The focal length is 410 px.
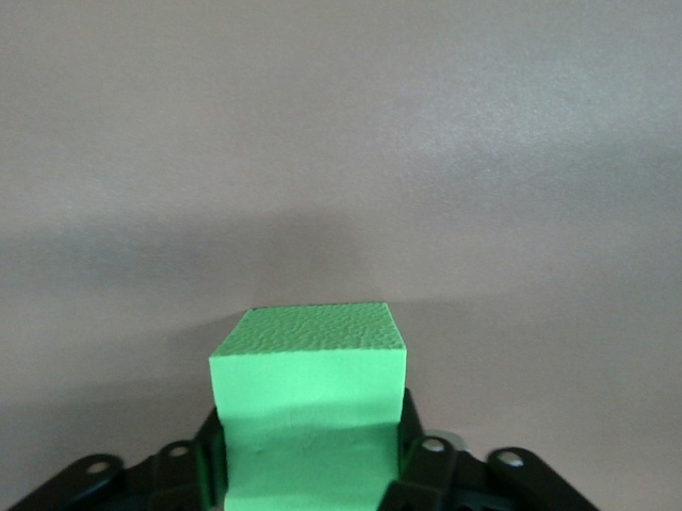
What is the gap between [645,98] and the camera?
17.0 centimetres

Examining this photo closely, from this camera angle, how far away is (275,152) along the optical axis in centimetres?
17.2

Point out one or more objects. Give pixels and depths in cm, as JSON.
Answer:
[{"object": "green block", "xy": [308, 411], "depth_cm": 12.6}]

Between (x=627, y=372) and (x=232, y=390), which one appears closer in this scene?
(x=232, y=390)

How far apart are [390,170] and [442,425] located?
0.390ft

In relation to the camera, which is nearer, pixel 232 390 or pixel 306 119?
pixel 232 390

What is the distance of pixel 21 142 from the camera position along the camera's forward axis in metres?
0.171

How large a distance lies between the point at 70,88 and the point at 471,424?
22.7cm

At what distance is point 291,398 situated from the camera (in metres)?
0.125

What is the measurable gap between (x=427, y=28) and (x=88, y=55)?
138 mm

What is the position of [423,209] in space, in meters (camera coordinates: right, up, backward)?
(0.034, 0.020, -0.176)

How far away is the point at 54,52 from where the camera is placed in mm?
166

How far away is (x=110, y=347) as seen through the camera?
0.184 m

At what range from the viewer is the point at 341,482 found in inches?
5.06

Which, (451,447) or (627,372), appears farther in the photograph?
(627,372)

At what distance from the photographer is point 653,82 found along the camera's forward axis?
0.169 meters

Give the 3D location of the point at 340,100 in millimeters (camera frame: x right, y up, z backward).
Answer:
(-1, 64, -169)

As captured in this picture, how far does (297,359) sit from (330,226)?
0.070 m
